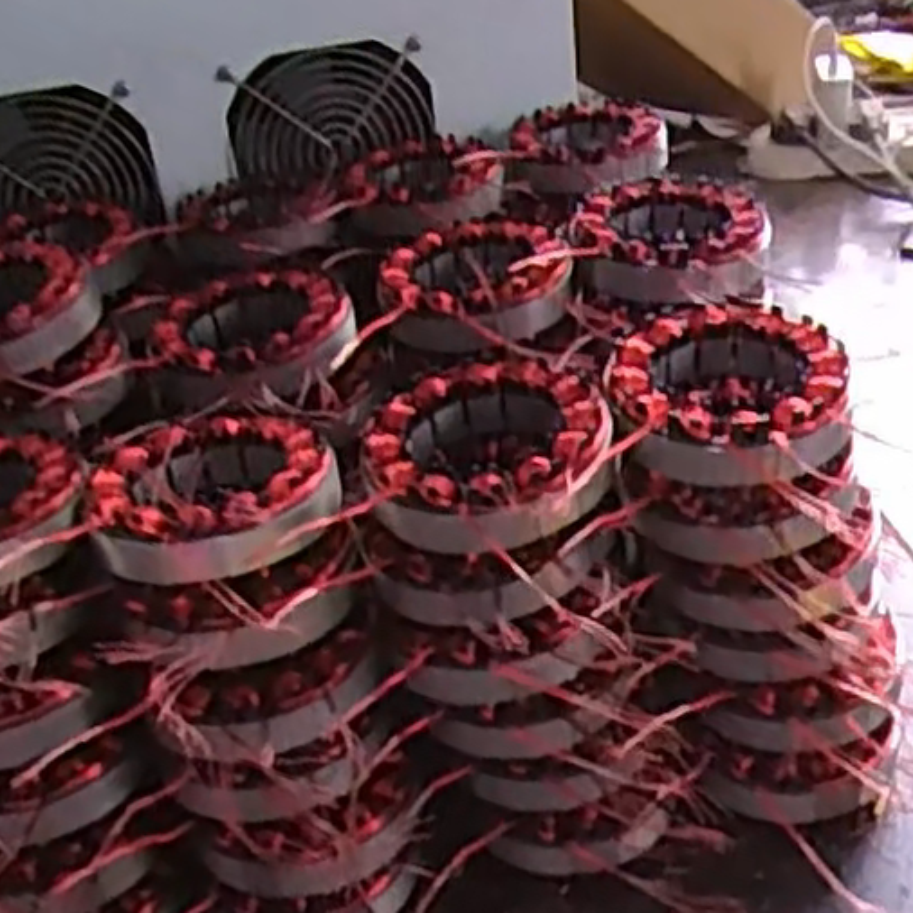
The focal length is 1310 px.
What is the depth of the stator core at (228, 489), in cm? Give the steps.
Edges: (88, 526), (339, 472)
Physical span ≈ 9.0 cm
Apparent span = sqrt((339 - 88)^2 + (526 - 472)^2) = 257 px
Distance from the camera = focal length * physical span / apparent span = 1310 * 9.0 / 257 = 45.9 cm
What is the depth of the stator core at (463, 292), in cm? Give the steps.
Edges: (379, 305), (574, 261)
Physical span ≈ 9.0 cm
Apparent span = sqrt((574 - 379)^2 + (305 - 261)^2) = 200 px
Distance from the camera = focal length * physical span / apparent span = 1310 * 9.0 / 200 = 59.0 cm
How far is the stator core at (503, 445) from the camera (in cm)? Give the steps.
Edges: (359, 459), (611, 459)
Physical span ≈ 9.0 cm
Apparent span = 611 - 359 = 252 px
Distance from the camera = focal length * physical span / apparent span = 1310 * 9.0 / 252 = 46.8 cm
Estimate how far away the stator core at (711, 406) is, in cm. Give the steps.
Edges: (606, 394), (849, 394)
Physical span ≈ 8.8 cm
Apparent span = 849 - 606 = 243 px
Distance from the camera = focal length * physical span / apparent span = 1310 * 8.8 / 243 = 47.4 cm
